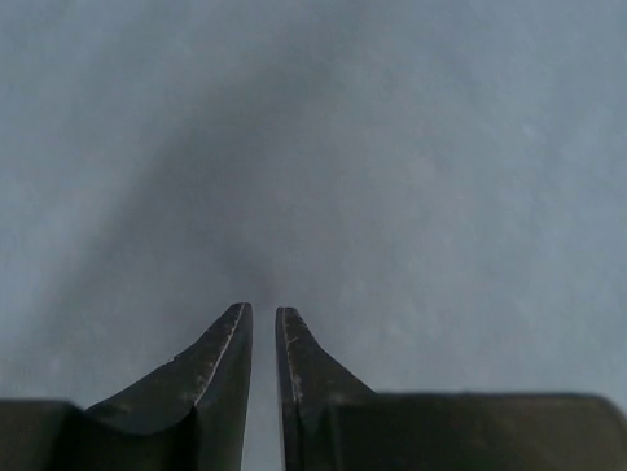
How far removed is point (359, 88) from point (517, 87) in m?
0.052

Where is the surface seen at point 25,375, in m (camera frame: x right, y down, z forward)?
(-0.095, 0.046, 0.158)

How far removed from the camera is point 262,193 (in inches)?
6.30

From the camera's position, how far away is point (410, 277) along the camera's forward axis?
17.4 cm

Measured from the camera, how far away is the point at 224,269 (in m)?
0.163

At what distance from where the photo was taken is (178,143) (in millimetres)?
153

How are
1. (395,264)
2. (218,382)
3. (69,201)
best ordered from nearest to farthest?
(218,382) → (69,201) → (395,264)

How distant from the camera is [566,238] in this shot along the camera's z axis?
181mm

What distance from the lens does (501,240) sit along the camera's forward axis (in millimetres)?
177

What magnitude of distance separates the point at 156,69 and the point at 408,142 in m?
0.080

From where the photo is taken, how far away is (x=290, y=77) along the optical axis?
155 millimetres

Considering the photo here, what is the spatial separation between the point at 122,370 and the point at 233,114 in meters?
0.091

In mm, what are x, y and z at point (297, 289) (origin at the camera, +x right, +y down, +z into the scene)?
(-6, 18, 168)

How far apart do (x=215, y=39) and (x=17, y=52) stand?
5.6cm

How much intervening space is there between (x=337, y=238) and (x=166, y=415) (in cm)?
10.6

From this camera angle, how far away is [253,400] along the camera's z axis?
0.173 m

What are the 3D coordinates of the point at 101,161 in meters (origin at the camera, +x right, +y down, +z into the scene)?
(-0.064, -0.022, 0.150)

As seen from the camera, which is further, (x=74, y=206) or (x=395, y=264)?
(x=395, y=264)

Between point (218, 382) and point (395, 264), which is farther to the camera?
point (395, 264)

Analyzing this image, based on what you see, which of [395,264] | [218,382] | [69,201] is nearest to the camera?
[218,382]

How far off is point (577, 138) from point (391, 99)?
65 millimetres

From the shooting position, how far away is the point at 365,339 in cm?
17.6

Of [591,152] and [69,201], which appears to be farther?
[591,152]
